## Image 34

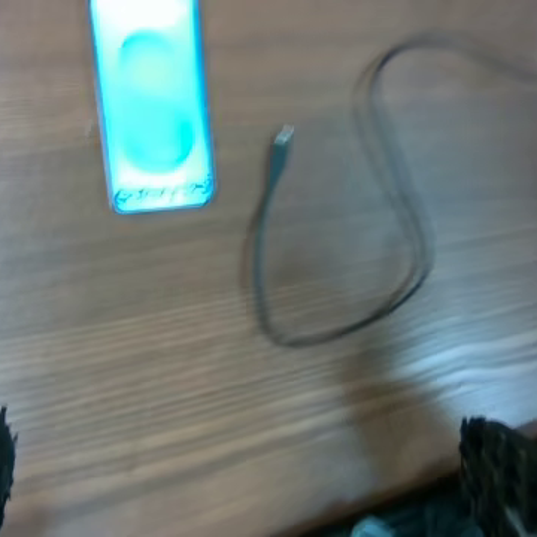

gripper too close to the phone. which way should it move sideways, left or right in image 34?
right

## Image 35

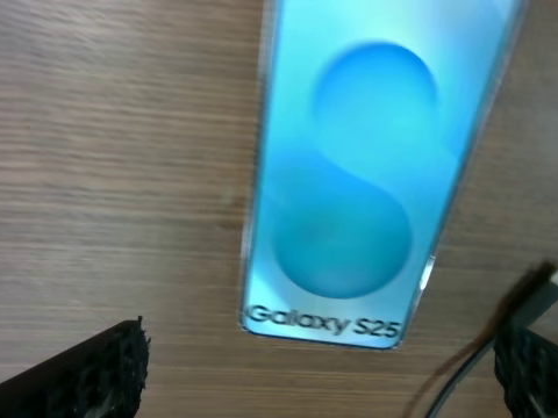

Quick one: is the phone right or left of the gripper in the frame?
right

